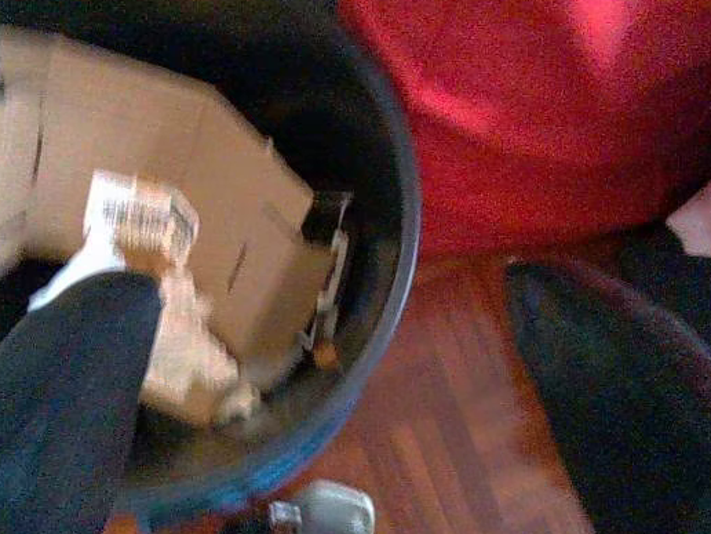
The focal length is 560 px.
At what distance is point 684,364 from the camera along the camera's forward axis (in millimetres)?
66

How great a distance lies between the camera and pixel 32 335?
0.221ft

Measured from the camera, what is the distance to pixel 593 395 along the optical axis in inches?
3.08

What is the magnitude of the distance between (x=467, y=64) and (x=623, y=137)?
148 millimetres

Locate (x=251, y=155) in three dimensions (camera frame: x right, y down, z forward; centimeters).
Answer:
(-6.7, -7.2, 35.5)

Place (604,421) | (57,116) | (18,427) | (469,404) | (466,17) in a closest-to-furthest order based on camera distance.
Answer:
(18,427) → (604,421) → (466,17) → (57,116) → (469,404)

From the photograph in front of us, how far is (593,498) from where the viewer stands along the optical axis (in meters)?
0.08

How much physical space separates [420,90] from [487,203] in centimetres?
15.1

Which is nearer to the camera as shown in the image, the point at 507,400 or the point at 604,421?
the point at 604,421

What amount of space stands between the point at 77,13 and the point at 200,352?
0.751 feet

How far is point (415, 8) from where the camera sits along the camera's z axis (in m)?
0.27

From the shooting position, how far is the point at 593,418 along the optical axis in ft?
0.26

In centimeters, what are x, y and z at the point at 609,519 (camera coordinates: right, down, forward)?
(3.4, 3.4, 7.6)

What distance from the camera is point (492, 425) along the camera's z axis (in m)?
0.57

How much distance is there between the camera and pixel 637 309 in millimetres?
74

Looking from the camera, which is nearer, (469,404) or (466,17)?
(466,17)

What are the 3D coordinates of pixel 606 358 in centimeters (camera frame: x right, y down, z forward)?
(3.2, 1.2, 7.3)

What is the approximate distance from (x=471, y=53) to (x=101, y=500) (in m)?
0.27

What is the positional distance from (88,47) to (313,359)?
0.803 feet

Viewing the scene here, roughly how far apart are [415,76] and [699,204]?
22.6 centimetres

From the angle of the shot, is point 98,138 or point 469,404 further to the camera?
point 469,404

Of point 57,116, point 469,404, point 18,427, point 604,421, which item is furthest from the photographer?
point 469,404

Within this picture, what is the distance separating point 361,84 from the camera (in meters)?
0.30
